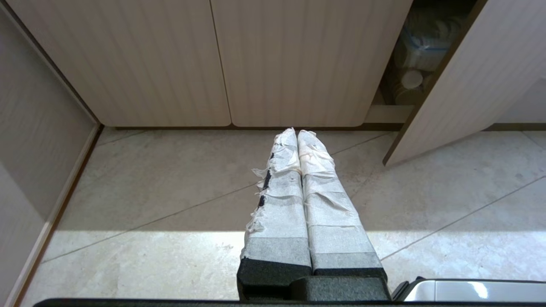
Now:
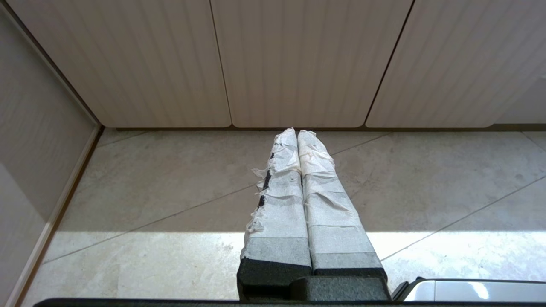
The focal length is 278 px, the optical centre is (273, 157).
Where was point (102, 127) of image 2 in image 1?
[101, 126]
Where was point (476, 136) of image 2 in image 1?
[476, 135]
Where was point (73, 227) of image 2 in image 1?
[72, 227]
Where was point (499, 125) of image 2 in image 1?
[499, 124]
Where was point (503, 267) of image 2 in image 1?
[502, 267]
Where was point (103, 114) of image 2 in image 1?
[103, 113]
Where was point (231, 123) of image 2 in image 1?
[231, 123]
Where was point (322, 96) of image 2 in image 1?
[322, 95]
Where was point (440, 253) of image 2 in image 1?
[440, 253]
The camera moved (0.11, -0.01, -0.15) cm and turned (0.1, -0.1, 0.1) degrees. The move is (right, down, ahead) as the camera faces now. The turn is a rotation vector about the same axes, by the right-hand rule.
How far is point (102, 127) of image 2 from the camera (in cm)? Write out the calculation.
In image 1: (101, 126)
Lens distortion: small
With the camera's turn undone = (101, 126) rotated by (-0.1, 0.1, -0.1) degrees = (102, 127)
Disparity in x = 102 - 102 = 0 px, too small to triangulate
Estimated depth ≈ 97.9 cm
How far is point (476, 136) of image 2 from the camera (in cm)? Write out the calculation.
In image 1: (476, 135)
Lens distortion: small
With the camera's turn undone = (476, 135) rotated by (-0.1, 0.1, -0.1) degrees = (477, 135)
Disparity in x = 477 - 476 = 1 px, too small to triangulate
Estimated depth ≈ 96.4 cm
